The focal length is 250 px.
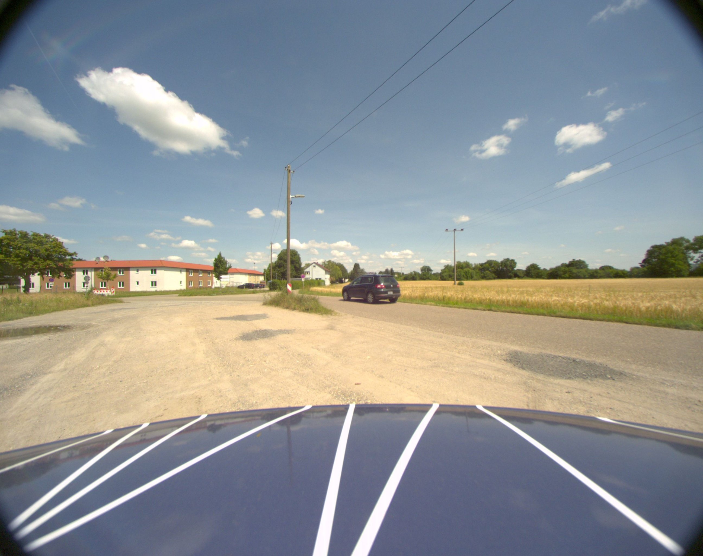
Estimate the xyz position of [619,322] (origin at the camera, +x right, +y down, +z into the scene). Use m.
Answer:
(7.96, 1.23, 7.38)

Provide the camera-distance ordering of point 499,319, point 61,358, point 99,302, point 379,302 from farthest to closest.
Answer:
1. point 99,302
2. point 379,302
3. point 499,319
4. point 61,358

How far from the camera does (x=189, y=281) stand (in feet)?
207

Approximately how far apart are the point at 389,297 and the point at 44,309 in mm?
22298

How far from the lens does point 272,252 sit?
4640 centimetres

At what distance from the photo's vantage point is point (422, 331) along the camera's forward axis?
7298mm

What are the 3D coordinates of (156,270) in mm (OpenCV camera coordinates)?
(-46079, -2396, 57868)

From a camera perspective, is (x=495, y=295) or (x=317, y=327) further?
(x=495, y=295)

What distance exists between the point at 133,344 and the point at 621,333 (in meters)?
13.0

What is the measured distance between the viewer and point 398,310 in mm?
11481

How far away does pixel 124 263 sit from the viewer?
5669cm

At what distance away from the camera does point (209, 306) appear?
1691 cm

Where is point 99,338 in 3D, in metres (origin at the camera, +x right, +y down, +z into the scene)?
(-7.93, 1.82, 7.73)

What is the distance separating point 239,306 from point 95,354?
10.2 meters

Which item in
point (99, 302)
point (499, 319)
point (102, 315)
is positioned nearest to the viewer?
point (499, 319)

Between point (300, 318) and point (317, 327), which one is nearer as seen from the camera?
point (317, 327)

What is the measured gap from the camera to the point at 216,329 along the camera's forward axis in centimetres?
856

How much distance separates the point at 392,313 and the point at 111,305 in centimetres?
2486

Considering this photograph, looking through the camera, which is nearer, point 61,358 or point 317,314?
point 61,358

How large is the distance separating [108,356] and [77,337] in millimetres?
4194

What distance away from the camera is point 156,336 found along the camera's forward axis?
7.84 meters

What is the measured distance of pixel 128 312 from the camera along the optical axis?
49.1 feet

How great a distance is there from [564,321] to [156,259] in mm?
73771
